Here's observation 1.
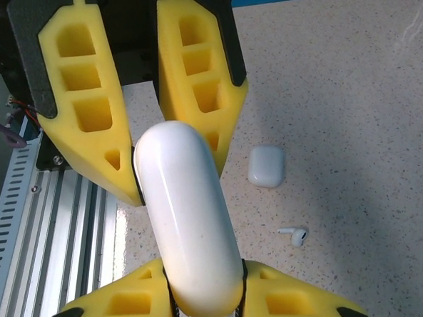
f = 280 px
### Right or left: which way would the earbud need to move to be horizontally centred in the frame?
left

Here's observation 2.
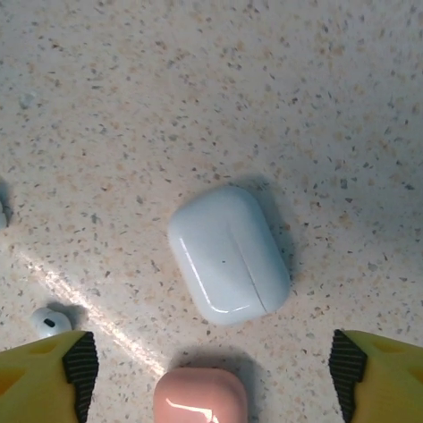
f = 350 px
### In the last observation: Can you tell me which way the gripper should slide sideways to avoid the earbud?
right

